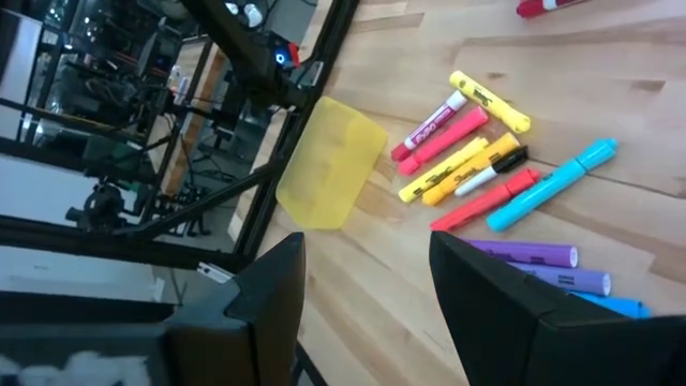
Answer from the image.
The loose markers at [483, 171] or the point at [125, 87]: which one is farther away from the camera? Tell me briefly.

The point at [125, 87], by depth.

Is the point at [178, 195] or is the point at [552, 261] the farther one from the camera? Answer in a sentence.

The point at [178, 195] is farther.

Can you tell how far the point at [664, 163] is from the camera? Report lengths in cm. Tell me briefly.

26.1 centimeters.

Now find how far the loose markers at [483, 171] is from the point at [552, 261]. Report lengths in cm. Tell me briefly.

11.2 centimeters

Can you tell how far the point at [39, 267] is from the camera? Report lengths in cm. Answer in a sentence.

The depth is 316.0 centimeters.

